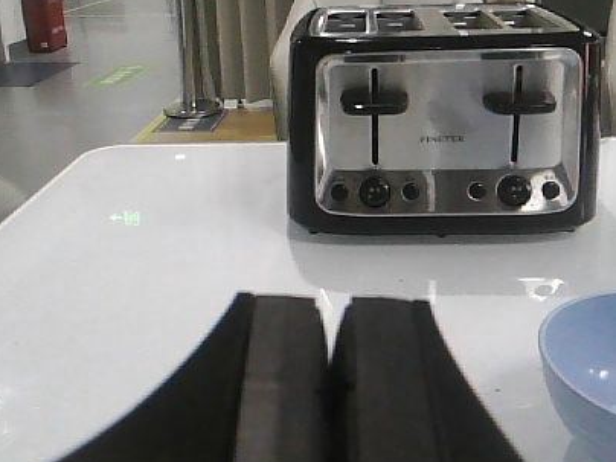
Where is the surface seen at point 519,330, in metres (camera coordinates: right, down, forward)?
(0.142, 0.067, 0.506)

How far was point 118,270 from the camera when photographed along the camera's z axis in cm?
61.3

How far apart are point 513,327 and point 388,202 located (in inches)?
6.34

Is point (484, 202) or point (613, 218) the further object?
point (613, 218)

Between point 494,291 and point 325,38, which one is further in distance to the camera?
point 325,38

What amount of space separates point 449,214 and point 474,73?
117 millimetres

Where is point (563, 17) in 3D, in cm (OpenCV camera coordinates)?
(23.2, -19.4, 66.4)

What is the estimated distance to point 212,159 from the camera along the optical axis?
0.878 metres

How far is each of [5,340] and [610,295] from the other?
1.277 feet

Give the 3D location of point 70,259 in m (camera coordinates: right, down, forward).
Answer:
(-0.197, 0.023, 0.635)

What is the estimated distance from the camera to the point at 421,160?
2.020 ft

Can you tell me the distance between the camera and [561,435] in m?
0.408

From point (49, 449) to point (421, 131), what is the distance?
1.176ft

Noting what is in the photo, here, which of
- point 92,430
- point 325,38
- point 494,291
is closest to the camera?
point 92,430

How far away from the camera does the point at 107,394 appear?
1.498ft

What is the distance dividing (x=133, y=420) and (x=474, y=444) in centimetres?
3.8

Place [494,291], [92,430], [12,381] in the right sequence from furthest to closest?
[494,291] → [12,381] → [92,430]

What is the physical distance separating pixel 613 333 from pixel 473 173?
21.8 cm

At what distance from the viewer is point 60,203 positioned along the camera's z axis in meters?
0.763

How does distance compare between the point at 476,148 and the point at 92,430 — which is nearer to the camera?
the point at 92,430

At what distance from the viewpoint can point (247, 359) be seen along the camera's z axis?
9.9cm

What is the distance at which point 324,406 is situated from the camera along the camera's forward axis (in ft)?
0.307

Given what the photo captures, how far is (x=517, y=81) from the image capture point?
584 mm
